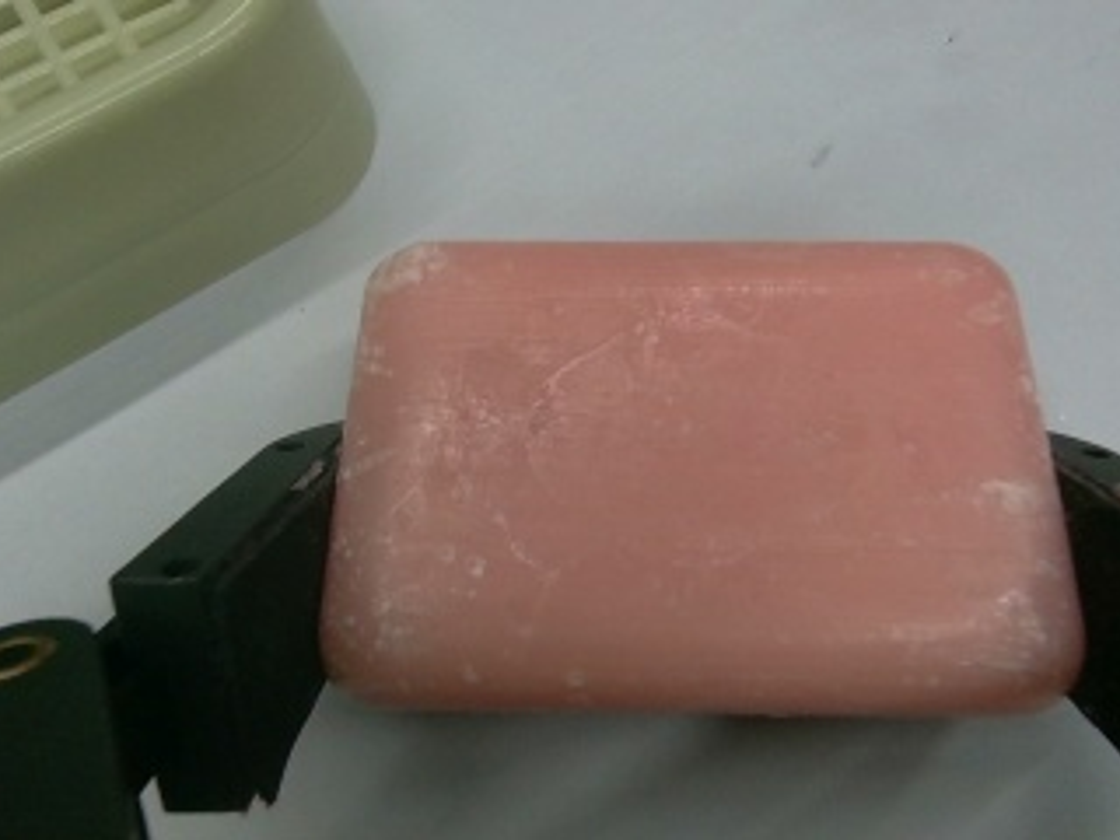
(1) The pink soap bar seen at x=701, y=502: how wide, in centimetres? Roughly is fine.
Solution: 5
